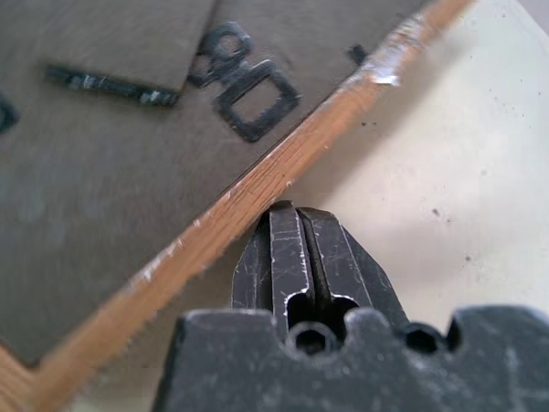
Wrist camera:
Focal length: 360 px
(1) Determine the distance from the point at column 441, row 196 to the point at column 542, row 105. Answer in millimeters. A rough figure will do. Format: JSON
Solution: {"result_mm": 61}
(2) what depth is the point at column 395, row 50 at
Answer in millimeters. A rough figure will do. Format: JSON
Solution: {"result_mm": 112}
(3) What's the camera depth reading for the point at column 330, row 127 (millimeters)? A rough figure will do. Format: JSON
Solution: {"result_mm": 102}
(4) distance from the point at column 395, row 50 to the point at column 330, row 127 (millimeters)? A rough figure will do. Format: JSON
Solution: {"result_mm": 36}
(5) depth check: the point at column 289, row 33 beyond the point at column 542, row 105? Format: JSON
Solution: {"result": false}
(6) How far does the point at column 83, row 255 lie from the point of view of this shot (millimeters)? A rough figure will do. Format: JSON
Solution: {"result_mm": 83}
